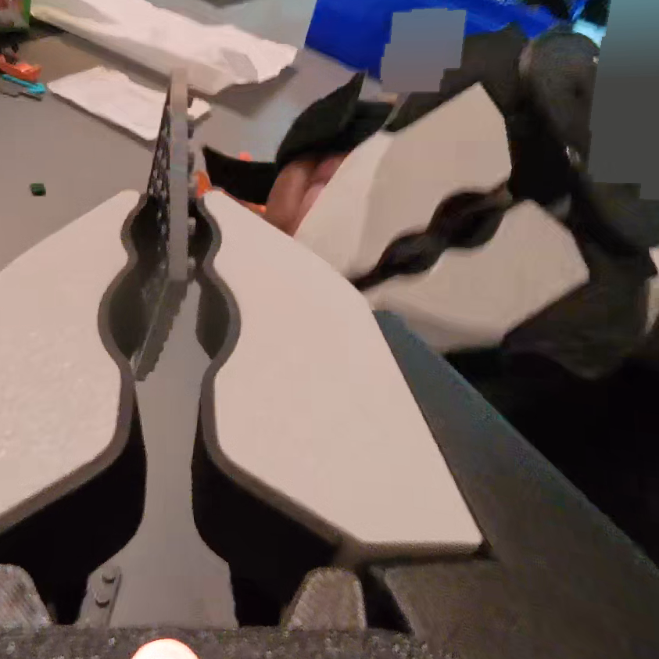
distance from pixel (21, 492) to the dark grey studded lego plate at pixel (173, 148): 7.2 cm
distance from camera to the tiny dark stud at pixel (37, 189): 33.9 cm
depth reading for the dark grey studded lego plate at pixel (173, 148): 11.4 cm
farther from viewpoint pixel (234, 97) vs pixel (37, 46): pixel (234, 97)
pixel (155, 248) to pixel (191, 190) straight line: 1.4 cm
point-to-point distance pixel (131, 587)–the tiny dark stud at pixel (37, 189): 23.3 cm
